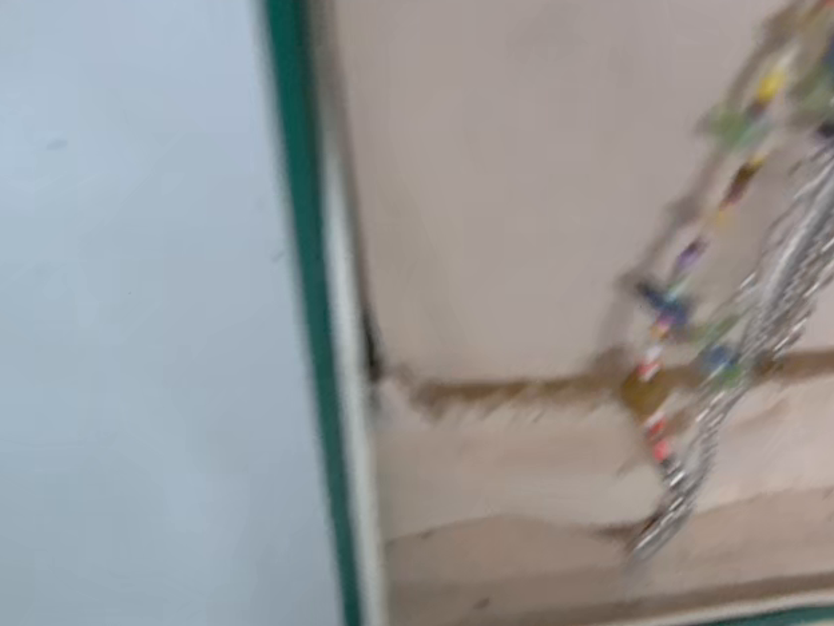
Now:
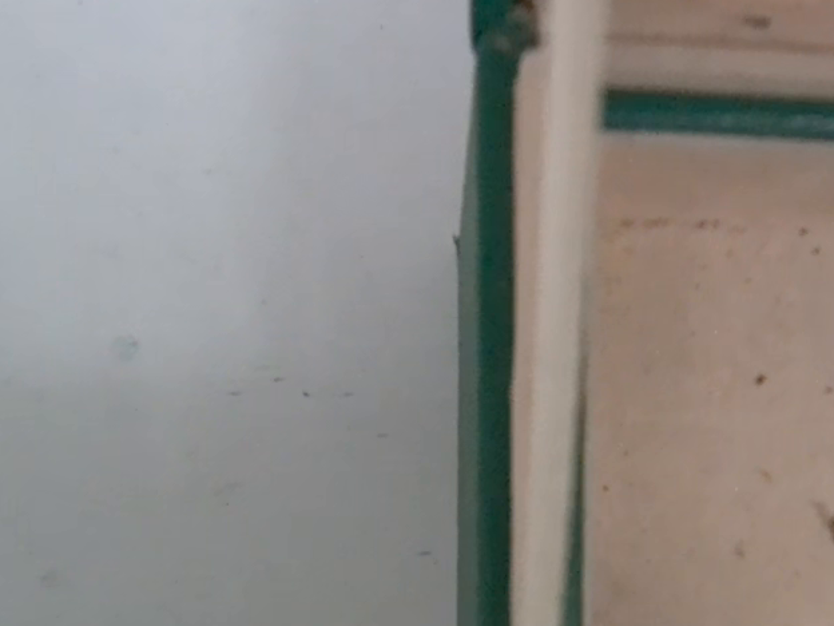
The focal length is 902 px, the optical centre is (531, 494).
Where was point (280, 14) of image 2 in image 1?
[189, 550]
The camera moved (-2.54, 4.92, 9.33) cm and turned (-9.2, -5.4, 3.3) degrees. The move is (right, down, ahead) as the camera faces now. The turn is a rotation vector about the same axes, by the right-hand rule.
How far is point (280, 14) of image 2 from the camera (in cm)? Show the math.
Same point in image 1: (189, 550)
Lens distortion: small, but non-square pixels can throw off triangulation
Depth ≈ 13.8 cm
